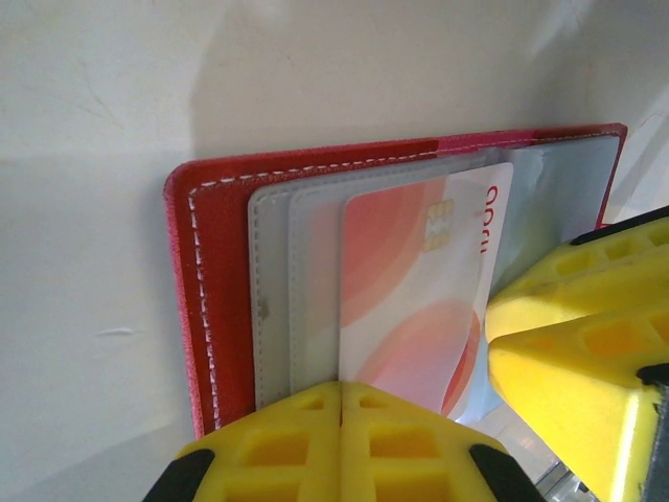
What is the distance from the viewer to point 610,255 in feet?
0.385

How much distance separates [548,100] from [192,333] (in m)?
0.113

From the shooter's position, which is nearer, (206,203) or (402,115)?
(206,203)

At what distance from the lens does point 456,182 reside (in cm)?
9.3

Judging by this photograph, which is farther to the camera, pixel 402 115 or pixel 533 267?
pixel 533 267

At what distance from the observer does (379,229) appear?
0.083m

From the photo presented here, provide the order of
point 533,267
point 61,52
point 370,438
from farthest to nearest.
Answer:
1. point 533,267
2. point 370,438
3. point 61,52

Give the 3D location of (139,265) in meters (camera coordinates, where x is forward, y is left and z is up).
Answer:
(0.063, 0.030, -0.002)

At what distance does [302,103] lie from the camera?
7.1 cm

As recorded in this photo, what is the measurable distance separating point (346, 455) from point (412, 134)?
2.52 inches

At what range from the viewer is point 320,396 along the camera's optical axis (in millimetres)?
83

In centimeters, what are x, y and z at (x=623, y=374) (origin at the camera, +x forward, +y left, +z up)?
(7.8, -5.6, -2.4)

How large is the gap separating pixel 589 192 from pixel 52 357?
0.156m

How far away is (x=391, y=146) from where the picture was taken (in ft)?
0.271

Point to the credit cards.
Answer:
(418, 283)

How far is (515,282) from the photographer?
0.126 m

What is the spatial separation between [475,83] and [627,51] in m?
0.080

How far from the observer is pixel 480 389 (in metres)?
0.137
